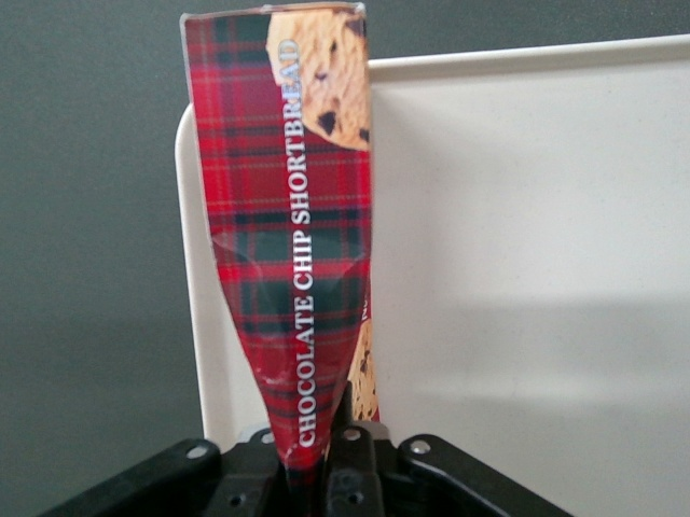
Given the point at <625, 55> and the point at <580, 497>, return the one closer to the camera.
The point at <625, 55>.

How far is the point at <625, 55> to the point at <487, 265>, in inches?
3.8 inches.

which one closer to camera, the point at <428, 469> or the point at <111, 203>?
The point at <428, 469>.

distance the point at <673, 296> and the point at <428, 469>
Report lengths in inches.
5.8 inches.

